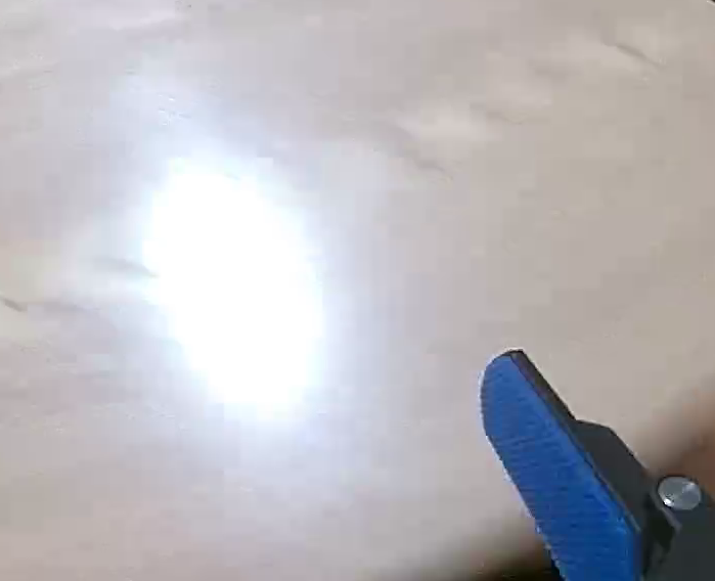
the spot at pixel [411, 345] range from camera (m): 0.20
the spot at pixel [100, 227] distance to camera (m): 0.24
the spot at pixel [686, 64] camera depth (m): 0.26
depth reading for the spot at pixel [152, 524] (m): 0.17
